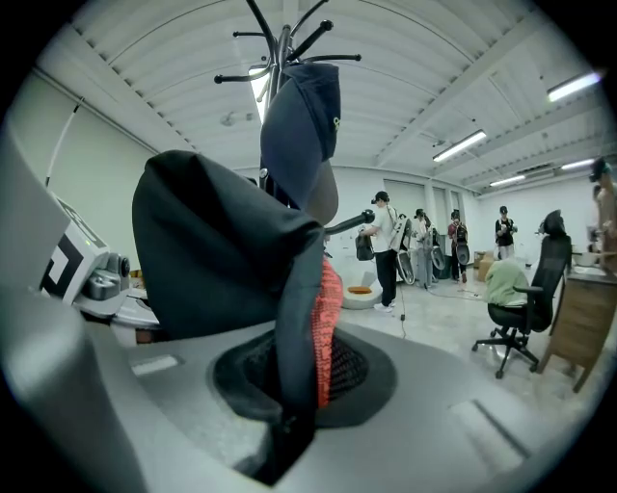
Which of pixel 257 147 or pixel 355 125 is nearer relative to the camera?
pixel 355 125

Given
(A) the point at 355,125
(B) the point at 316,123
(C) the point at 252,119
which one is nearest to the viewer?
(B) the point at 316,123

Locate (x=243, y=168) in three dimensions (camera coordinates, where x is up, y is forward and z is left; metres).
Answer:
(1.624, 2.672, 1.393)

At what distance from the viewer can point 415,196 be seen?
325.4 centimetres

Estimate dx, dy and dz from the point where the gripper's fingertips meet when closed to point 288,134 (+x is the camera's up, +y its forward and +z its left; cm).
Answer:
(15.8, 1.0, 1.3)

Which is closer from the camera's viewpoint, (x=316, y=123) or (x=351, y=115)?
(x=316, y=123)

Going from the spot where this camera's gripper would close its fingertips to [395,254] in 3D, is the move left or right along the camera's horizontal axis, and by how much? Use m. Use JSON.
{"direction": "right", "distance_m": 1.199}

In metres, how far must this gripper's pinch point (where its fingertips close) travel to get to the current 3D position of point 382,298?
2.27

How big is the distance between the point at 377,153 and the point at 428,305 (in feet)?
10.14

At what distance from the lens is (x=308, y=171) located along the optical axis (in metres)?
0.15

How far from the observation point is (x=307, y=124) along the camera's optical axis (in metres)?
0.12

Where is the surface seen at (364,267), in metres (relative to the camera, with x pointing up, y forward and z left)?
(-0.412, 2.648, -1.041)

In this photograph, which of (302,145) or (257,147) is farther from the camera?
(257,147)

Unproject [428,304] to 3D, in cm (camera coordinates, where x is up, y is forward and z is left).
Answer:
(-94.7, 184.6, -188.8)

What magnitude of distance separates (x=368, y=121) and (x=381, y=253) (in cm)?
208.5

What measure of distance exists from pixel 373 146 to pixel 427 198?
2.22 metres

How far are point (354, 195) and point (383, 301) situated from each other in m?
2.19

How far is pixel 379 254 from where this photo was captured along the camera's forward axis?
1918 millimetres

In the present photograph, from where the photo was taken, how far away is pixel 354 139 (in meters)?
2.27

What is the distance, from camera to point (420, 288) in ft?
8.44

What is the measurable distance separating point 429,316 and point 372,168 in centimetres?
318.6

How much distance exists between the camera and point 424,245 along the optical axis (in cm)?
252.2

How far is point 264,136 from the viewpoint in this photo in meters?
0.11

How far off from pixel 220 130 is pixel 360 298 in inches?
135.53

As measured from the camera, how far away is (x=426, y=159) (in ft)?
8.28

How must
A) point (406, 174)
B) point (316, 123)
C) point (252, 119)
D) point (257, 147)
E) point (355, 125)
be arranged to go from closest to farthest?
point (316, 123) < point (252, 119) < point (355, 125) < point (257, 147) < point (406, 174)

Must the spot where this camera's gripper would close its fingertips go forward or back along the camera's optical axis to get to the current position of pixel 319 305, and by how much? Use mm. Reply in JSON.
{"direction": "back", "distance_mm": 20}
